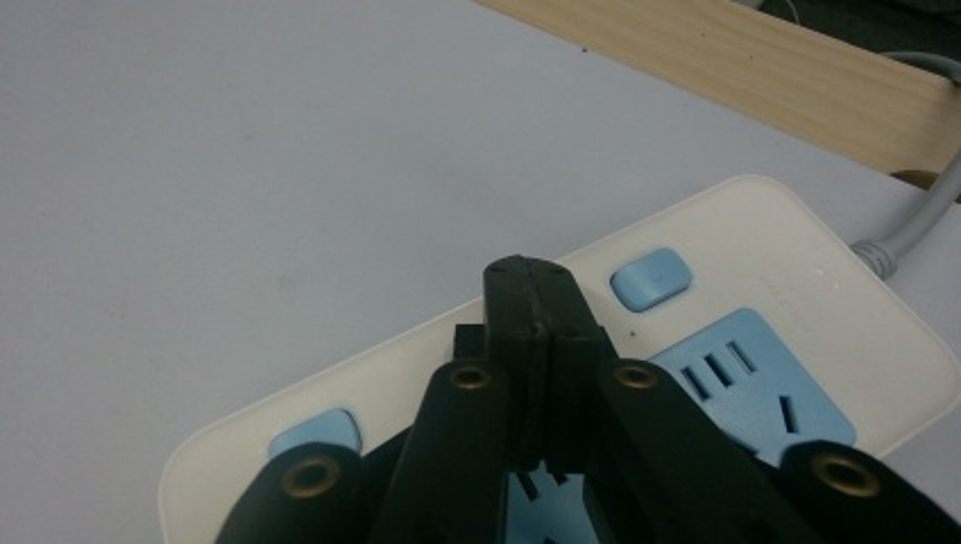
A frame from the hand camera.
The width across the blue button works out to 1.1 centimetres.
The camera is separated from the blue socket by 10.6 centimetres.
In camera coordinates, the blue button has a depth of 11.6 centimetres.
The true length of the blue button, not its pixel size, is 1.8 centimetres.
